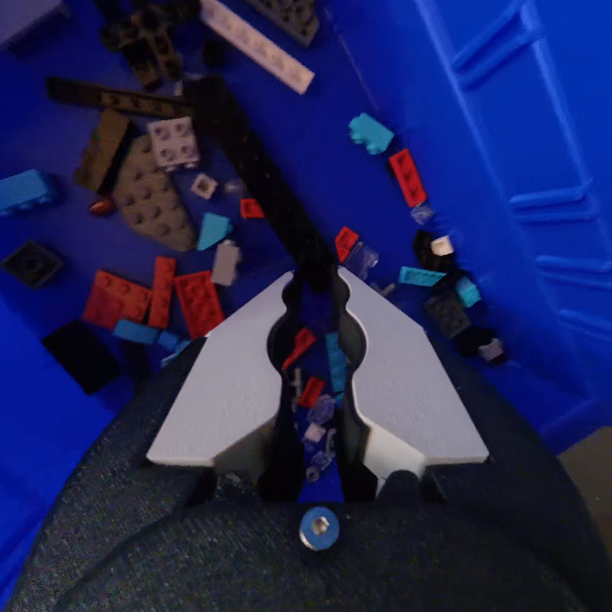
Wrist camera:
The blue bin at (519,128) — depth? 8.9 cm.
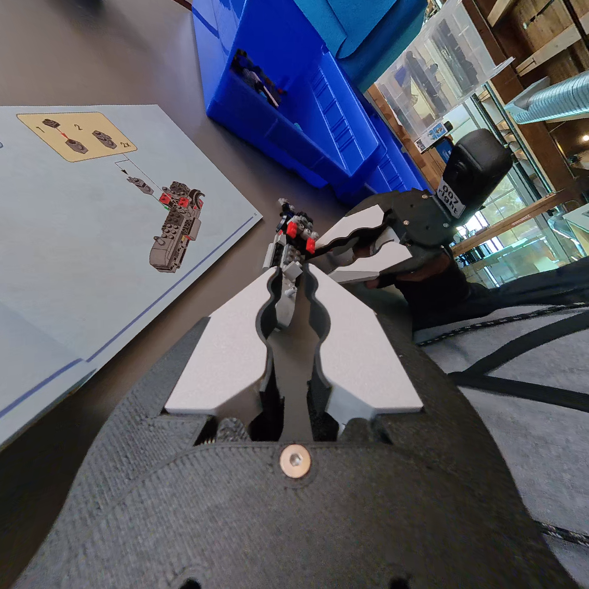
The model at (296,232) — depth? 21.9 cm.
